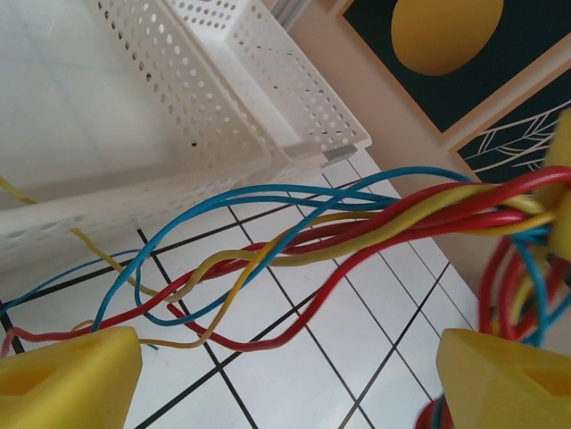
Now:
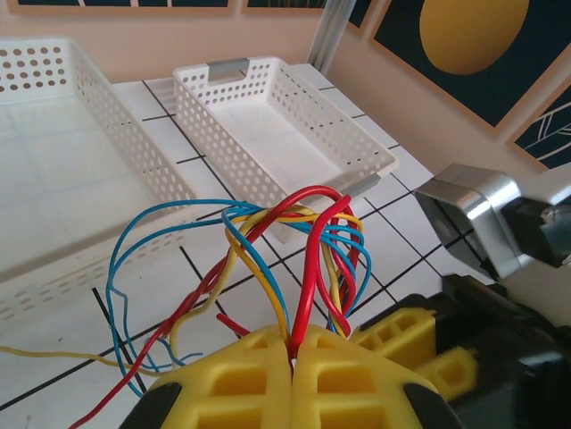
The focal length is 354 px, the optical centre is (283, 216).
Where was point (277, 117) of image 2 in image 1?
[236, 63]
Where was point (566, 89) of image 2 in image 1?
[515, 109]
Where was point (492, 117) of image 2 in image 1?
[441, 123]
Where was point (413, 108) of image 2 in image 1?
[368, 98]
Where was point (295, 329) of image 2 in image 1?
on the gripper
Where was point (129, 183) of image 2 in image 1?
[37, 76]
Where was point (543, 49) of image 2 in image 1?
[501, 68]
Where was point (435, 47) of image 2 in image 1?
[404, 41]
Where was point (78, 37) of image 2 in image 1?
out of view
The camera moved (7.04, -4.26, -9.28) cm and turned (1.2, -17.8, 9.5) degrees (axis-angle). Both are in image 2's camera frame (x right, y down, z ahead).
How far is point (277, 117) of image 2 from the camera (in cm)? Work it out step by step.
Same point in image 1: (236, 63)
Lens distortion: small
Without the rotation = (236, 63) rotated by (-1.2, 17.8, -9.5) degrees = (322, 73)
Disparity in x = 322 - 277 = 45 px
Pixels from centre = 322 - 283 = 39 px
Depth = (focal length * move right - pixels from centre * move ahead) / disparity = (354 * 7.04 - 39 * (-9.28)) / 45 = (2492.16 - (-361.92)) / 45 = 2854.08 / 45 = 63.4 cm
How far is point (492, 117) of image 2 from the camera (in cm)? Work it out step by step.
Same point in image 1: (441, 123)
Lens distortion: small
Without the rotation = (441, 123) rotated by (-1.2, 17.8, -9.5) degrees = (575, 72)
Disparity in x = 575 - 492 = 83 px
Pixels from centre = 575 - 283 = 292 px
Depth = (focal length * move right - pixels from centre * move ahead) / disparity = (354 * 7.04 - 292 * (-9.28)) / 83 = (2492.16 - (-2709.76)) / 83 = 5201.92 / 83 = 62.7 cm
